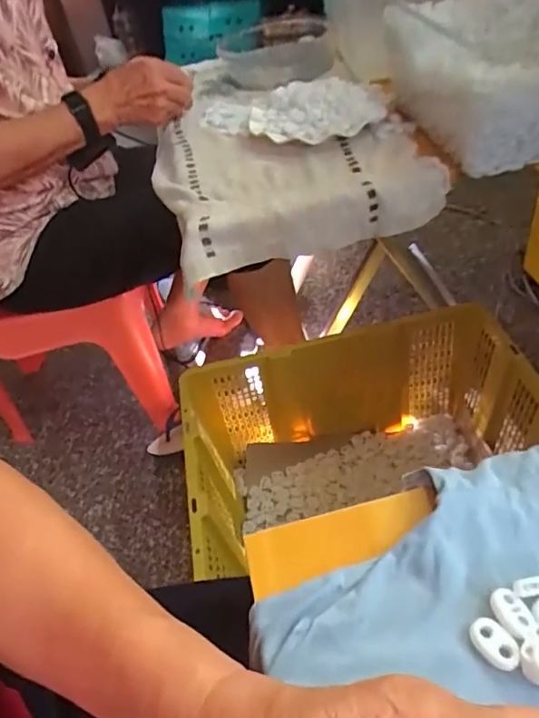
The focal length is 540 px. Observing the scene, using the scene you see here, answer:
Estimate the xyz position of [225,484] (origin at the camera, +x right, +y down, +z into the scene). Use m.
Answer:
(-0.067, 0.192, 0.826)

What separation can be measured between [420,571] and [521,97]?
0.497 meters

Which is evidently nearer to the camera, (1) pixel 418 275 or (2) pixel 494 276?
(1) pixel 418 275

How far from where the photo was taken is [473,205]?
137.5 cm

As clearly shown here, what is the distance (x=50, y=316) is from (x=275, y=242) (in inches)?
15.82

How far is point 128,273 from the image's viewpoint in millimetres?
1009

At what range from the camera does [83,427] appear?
1081 mm

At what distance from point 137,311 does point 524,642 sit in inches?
31.20

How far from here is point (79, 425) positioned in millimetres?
1081

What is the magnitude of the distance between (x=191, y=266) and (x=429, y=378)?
468mm

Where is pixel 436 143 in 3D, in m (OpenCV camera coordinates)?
(0.204, -0.263, 0.660)

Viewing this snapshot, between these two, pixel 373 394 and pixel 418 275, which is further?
pixel 418 275

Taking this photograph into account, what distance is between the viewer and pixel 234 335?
1.194 metres

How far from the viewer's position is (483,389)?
2.834ft

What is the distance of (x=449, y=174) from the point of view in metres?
0.632

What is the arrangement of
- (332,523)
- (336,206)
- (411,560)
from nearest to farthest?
(411,560) < (332,523) < (336,206)

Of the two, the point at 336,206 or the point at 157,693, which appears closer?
the point at 157,693

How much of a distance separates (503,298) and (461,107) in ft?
2.029

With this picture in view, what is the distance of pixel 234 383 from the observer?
0.831 m

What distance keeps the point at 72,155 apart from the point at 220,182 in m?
0.225

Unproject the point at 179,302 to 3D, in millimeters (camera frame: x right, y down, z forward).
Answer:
(-184, -115, 1101)

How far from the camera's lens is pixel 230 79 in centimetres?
94.1

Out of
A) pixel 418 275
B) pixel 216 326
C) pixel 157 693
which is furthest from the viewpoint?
pixel 216 326
